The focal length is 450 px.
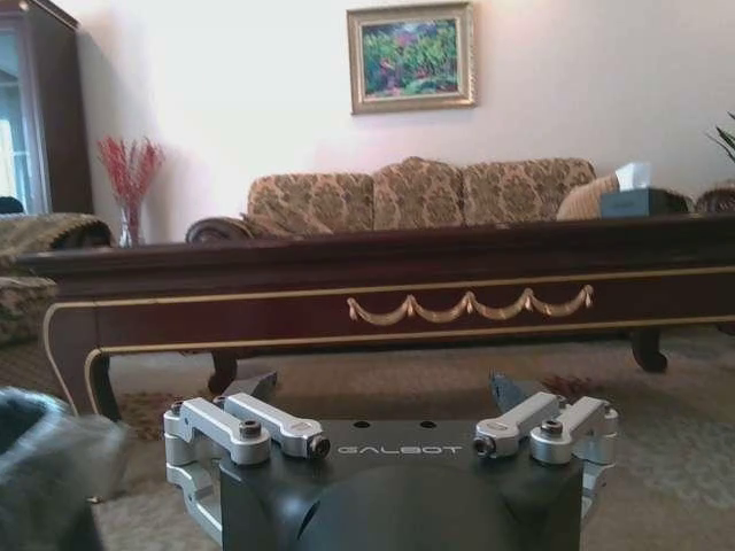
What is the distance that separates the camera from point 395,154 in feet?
9.43

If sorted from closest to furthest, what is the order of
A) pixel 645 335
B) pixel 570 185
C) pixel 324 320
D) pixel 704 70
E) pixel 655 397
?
pixel 324 320
pixel 655 397
pixel 645 335
pixel 570 185
pixel 704 70

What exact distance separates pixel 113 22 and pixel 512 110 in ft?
8.66

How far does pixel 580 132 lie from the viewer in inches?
110.08

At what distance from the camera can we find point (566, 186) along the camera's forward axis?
2.50 metres

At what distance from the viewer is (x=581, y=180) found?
2.50 m

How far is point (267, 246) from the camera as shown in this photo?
0.79m

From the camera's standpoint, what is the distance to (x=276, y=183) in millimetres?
2640

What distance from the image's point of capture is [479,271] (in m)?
0.82

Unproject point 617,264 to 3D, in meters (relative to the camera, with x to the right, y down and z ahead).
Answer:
(0.462, -0.024, 0.809)

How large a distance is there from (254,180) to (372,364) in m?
1.42

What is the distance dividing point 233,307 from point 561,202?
218.5cm

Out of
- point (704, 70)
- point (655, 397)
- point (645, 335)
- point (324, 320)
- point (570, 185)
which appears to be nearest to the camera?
point (324, 320)

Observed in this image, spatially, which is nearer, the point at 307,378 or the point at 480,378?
the point at 480,378

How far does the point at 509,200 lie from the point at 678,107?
1.30 m

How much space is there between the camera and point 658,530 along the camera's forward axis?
0.71 meters

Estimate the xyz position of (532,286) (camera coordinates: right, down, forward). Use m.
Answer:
(0.311, 0.016, 0.820)

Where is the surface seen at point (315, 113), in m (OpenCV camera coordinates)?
(-0.300, -1.059, 2.879)

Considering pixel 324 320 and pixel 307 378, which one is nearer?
pixel 324 320

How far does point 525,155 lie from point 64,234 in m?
2.50

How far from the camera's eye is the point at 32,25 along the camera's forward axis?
253.4 centimetres

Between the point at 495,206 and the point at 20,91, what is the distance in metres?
2.80
